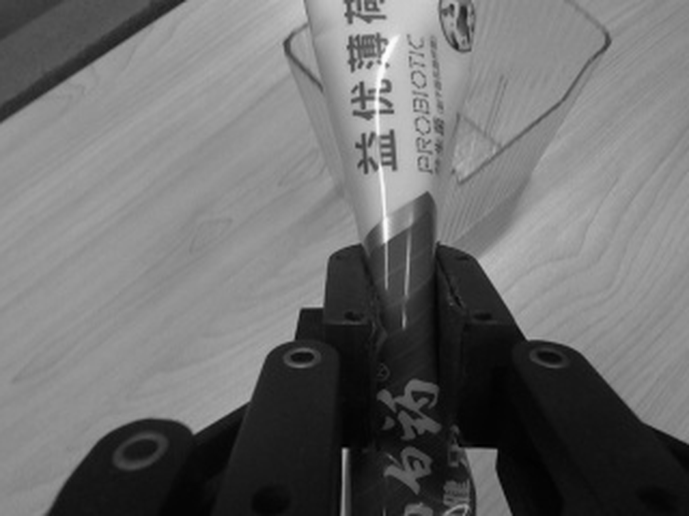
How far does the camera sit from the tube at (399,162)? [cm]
8.8 cm

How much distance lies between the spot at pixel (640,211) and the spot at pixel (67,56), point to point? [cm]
138.6 cm

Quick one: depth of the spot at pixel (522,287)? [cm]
26.1 cm

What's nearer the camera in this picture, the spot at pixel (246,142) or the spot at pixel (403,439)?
The spot at pixel (403,439)

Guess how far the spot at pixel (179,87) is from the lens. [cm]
34.4 cm

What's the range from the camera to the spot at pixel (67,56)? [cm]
121.1 cm

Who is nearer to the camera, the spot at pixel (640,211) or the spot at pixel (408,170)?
The spot at pixel (408,170)

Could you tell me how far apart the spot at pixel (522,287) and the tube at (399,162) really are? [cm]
19.8 cm

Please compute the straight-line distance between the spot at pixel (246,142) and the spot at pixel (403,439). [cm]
27.0 cm

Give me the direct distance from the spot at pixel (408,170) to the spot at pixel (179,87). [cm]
30.8 cm

